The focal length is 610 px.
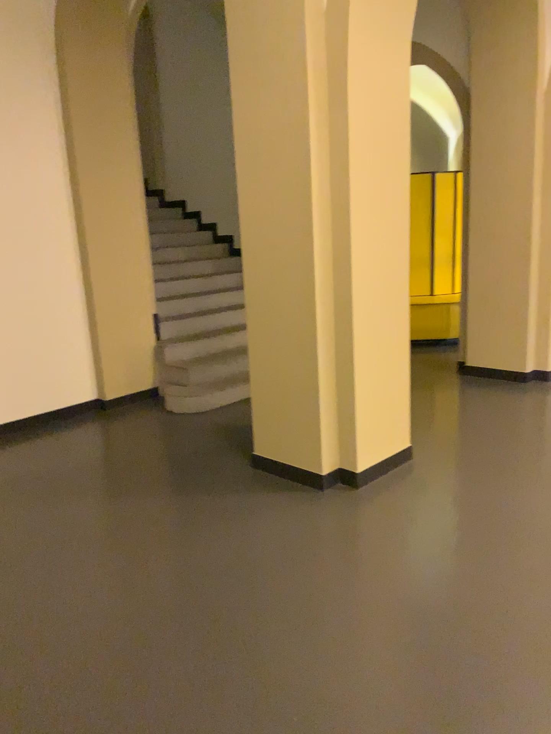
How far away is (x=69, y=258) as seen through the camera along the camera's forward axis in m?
4.83

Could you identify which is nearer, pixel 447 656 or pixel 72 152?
pixel 447 656

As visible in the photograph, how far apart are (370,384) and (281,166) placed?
1.25 metres

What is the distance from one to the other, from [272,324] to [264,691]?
1.87m

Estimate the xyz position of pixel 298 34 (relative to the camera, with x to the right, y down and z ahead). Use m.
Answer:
(0.11, -1.53, 2.88)

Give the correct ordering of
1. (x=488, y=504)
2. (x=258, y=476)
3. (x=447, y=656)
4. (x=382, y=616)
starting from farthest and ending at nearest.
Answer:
(x=258, y=476) → (x=488, y=504) → (x=382, y=616) → (x=447, y=656)

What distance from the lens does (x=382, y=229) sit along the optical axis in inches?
129

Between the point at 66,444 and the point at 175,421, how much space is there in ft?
2.68

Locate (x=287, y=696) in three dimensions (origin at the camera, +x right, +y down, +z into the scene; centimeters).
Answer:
(4, 104, 187)

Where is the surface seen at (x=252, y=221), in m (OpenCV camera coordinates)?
(-0.12, -0.74, 3.29)

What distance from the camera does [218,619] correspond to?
88.3 inches

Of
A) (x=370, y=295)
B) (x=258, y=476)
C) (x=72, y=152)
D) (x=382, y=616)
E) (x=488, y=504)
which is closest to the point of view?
(x=382, y=616)

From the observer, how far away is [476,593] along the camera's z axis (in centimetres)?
233

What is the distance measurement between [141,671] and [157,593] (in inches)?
17.0

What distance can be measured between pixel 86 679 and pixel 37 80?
416 centimetres

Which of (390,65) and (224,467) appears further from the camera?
(224,467)

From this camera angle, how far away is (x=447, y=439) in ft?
13.1

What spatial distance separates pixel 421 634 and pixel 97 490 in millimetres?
2034

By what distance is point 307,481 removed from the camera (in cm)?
341

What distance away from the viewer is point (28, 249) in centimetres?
461

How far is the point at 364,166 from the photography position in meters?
3.13

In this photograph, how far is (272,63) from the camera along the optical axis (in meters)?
3.00

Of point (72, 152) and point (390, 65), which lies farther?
point (72, 152)
